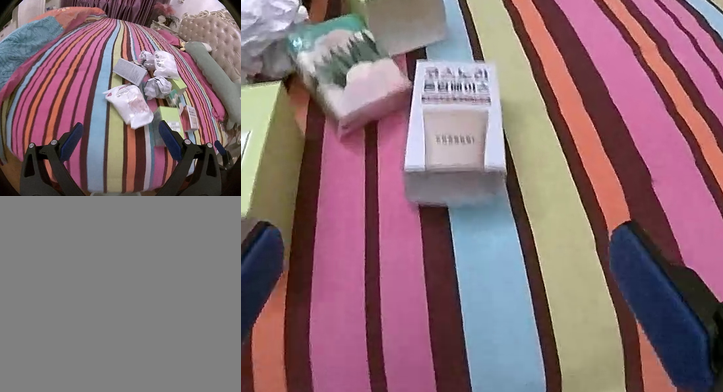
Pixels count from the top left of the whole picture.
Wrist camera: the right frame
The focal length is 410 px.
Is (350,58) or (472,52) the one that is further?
(472,52)

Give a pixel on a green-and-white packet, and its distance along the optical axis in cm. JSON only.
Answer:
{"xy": [348, 69], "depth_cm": 21.5}

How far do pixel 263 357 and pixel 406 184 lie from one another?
0.360 ft

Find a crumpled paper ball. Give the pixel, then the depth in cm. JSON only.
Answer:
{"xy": [256, 26], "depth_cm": 19.9}

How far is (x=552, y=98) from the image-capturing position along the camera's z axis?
0.250 m

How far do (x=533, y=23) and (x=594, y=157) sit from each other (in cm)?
13.3

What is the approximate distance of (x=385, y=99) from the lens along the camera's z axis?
0.219 metres

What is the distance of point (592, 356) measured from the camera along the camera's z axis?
0.170 m

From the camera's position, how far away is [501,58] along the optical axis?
0.880 ft

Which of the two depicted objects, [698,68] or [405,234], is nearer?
[405,234]

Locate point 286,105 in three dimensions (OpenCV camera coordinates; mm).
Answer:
(-104, -45, 192)

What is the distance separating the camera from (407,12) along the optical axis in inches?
9.63

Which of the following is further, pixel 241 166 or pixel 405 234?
pixel 405 234

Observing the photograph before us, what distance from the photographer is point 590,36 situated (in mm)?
289

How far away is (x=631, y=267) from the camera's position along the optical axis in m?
0.104

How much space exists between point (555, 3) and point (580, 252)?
225 mm

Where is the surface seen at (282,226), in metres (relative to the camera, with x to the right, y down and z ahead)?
(-0.094, 0.018, 0.178)

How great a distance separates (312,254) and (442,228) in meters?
0.065

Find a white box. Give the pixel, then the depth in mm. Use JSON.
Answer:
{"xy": [455, 132], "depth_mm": 193}

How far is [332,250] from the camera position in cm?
18.8
